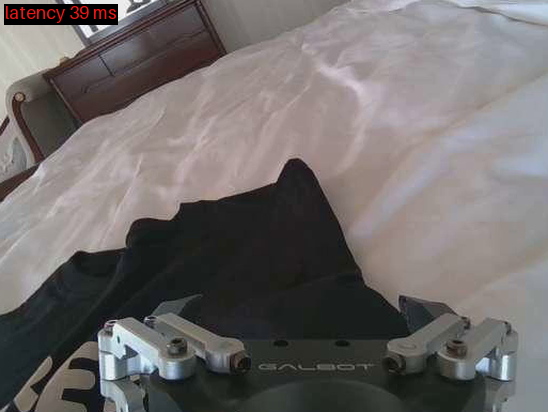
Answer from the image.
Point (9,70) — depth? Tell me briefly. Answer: About 3.05 m.
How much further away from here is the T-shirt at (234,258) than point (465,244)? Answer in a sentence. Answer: The gap is 0.10 m.
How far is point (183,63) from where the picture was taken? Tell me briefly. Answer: 2.76 m or so.
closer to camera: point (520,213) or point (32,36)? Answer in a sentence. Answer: Point (520,213) is in front.
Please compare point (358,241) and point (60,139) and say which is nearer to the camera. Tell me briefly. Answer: Point (358,241).
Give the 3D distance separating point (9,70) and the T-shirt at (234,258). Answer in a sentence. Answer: I'd say 3.46 m.
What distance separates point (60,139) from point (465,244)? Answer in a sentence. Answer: I'd say 3.10 m.
